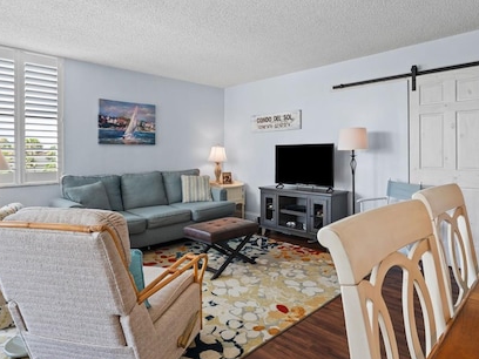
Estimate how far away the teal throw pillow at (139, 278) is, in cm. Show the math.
Endpoints: (138, 249), (146, 308)
Real size ≈ 31.8 cm
Apparent size = sqrt((146 - 138)^2 + (308 - 249)^2) = 60 px
Focal length ≈ 330 px
Depth = focal length * real size / apparent size = 330 * 31.8 / 60 = 174.9 cm
